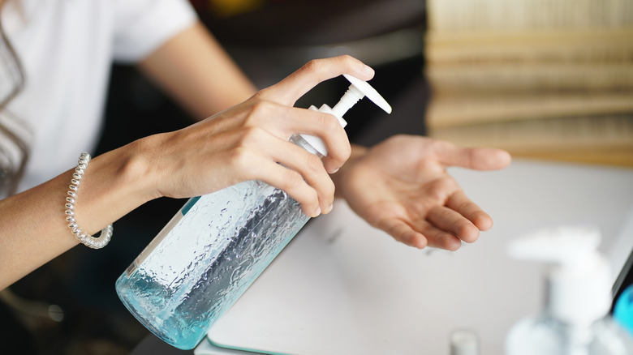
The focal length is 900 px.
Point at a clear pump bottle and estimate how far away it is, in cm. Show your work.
Pixel: (218, 247)
Opposite edges: (143, 322), (374, 91)
Size in pixels = √((374 − 143)² + (322 − 91)²) = 327 px
Physical size ≈ 20.5 cm
Depth = focal length × physical size / size in pixels = 900 × 20.5 / 327 = 56.4 cm
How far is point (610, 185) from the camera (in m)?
0.716
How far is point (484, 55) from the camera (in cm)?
81.0
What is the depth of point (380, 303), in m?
0.613
